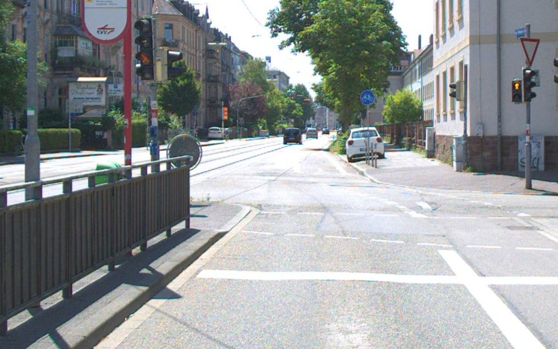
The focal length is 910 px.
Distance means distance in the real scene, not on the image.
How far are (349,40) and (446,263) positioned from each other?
175ft

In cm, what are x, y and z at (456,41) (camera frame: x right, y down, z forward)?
(626, -446, 3152)

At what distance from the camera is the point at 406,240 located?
13.0 metres

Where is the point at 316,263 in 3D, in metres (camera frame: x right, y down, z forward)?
(0.44, 0.98, 10.51)

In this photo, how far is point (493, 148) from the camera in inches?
1110

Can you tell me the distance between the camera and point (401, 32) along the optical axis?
72208mm

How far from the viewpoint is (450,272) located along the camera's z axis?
1008cm

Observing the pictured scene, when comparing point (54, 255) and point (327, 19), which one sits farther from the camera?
point (327, 19)

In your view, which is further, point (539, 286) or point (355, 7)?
point (355, 7)

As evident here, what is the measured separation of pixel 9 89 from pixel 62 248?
37210 millimetres

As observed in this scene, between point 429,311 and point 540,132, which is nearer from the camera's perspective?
point 429,311

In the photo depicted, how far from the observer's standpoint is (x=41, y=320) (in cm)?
690

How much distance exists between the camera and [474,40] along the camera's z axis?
2827 cm

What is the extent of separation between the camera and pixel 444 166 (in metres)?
32.7

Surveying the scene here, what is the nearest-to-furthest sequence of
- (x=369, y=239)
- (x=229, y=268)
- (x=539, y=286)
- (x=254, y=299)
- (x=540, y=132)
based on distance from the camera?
(x=254, y=299), (x=539, y=286), (x=229, y=268), (x=369, y=239), (x=540, y=132)

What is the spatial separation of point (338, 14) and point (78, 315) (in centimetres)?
5087

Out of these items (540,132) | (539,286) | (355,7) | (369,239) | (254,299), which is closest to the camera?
(254,299)

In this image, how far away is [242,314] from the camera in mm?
7721

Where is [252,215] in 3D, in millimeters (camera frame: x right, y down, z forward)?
(-467, 699, 16436)

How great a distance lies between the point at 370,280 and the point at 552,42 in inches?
787

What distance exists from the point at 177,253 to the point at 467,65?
19.9m

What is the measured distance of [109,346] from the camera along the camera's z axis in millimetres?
6608

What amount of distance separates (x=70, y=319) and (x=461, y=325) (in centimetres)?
305
